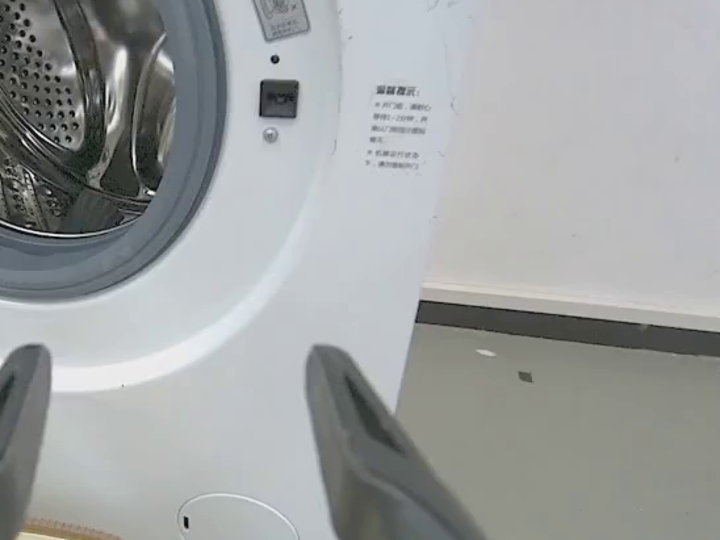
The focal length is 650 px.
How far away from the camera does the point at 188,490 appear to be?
0.549 m

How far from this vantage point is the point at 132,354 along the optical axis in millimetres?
491

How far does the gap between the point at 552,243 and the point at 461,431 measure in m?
0.297

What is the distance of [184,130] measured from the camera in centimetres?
40.1

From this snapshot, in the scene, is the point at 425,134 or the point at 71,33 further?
the point at 71,33

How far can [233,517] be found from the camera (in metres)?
0.563

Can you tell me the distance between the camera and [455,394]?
94.4 centimetres

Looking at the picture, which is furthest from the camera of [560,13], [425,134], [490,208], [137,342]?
[490,208]

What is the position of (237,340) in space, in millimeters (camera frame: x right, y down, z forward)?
(-87, 50, 462)

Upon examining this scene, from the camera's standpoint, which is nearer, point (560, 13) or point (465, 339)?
point (560, 13)

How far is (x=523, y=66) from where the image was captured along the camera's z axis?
881 millimetres

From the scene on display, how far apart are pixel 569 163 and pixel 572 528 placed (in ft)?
1.483

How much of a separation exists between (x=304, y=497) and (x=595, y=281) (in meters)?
0.627

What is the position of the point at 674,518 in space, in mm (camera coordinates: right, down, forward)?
(339, 277, 806)

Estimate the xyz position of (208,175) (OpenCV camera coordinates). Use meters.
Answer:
(-0.098, -0.064, 0.423)

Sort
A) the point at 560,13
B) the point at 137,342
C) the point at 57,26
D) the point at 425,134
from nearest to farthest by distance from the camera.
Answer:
the point at 425,134 → the point at 137,342 → the point at 57,26 → the point at 560,13

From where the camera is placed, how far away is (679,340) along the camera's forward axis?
1.070 meters

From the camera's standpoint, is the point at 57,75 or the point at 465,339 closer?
the point at 57,75

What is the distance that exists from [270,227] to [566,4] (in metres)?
0.567

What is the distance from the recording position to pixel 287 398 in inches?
19.20

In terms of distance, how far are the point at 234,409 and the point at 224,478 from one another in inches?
3.35

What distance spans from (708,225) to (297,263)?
73.0 cm

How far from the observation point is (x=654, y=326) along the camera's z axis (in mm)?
1056
